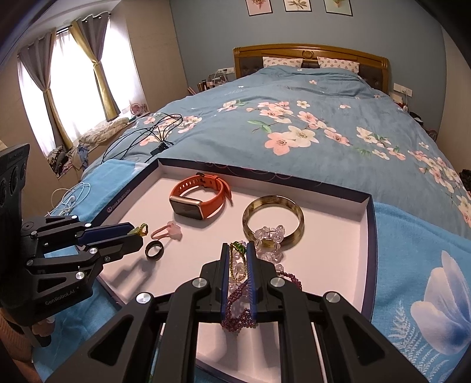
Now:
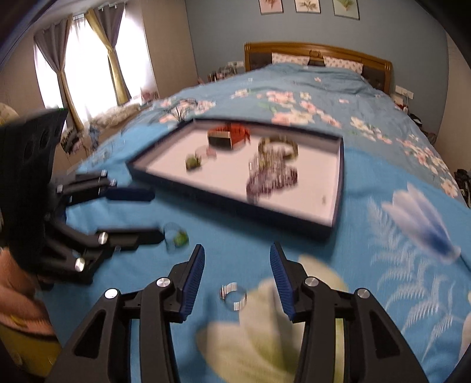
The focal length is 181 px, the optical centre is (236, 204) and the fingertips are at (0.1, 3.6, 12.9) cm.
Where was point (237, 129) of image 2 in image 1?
[213, 181]
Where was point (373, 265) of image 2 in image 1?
out of view
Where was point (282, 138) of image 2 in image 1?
[280, 200]
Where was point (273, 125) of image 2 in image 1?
[264, 175]
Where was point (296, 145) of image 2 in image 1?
[300, 211]
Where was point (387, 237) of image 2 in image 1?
[407, 357]
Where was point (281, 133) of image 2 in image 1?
[278, 188]
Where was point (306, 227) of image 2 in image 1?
out of view
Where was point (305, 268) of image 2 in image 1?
out of view
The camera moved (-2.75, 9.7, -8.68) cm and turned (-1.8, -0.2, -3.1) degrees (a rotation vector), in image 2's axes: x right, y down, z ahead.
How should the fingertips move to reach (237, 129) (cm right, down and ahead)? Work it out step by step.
Match in image 1: (213, 181)
Lens distortion: too large to triangulate
Depth ~ 30.7 cm
Right of the camera ~ 0.1 cm
Down from the camera ~ -13.5 cm
From the fingertips = (right, down, depth) - fingertips = (0.1, -13.5, 30.7) - (0.1, 3.6, 12.9) = (0.0, -17.1, 17.8) cm
Between the fingers? no
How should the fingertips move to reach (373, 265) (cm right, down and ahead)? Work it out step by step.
Match in image 1: out of view, so can't triangulate
Depth ~ 12.7 cm
Right of the camera ~ 12.9 cm
Down from the camera ~ 5.8 cm
From the fingertips = (right, down, depth) - fingertips = (12.9, 5.8, 12.7) - (0.1, 3.6, 12.9) = (12.8, 2.2, -0.2) cm
Between the fingers? no
